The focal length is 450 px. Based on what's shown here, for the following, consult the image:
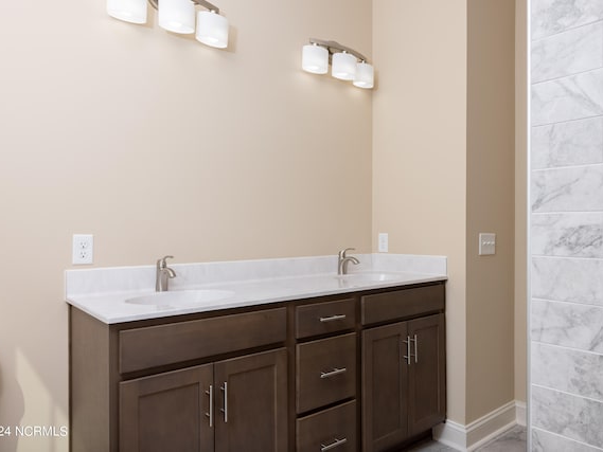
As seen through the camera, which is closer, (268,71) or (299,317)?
(299,317)

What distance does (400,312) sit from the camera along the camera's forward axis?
87.3 inches

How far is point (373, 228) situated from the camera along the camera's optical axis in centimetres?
287

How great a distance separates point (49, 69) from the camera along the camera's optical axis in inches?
69.3

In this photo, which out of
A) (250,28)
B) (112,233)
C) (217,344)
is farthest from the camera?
(250,28)

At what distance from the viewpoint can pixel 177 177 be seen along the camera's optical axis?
2064 millimetres

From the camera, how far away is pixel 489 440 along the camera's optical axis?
98.4 inches

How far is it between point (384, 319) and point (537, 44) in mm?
1352

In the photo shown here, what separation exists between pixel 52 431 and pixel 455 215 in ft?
6.86

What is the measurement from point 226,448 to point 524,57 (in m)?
2.75

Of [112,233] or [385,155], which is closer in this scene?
[112,233]

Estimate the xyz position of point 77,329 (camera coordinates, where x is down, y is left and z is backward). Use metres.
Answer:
(0.39, 0.83, -1.70)

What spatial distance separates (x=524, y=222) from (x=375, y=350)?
4.47 feet

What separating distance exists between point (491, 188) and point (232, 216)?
149 centimetres

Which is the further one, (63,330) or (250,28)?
(250,28)

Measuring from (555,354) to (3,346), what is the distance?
1.82 metres

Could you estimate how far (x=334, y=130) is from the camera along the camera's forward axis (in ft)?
8.79

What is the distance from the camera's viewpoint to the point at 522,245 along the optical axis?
9.03 feet

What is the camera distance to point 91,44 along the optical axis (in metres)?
1.85

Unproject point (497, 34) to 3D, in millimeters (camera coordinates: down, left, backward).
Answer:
(-1144, -1170, -2668)

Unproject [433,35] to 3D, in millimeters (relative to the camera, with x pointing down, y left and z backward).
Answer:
(-1094, -760, -2573)

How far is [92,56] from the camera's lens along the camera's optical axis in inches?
72.8

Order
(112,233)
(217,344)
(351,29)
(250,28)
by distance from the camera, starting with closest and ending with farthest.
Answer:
(217,344), (112,233), (250,28), (351,29)
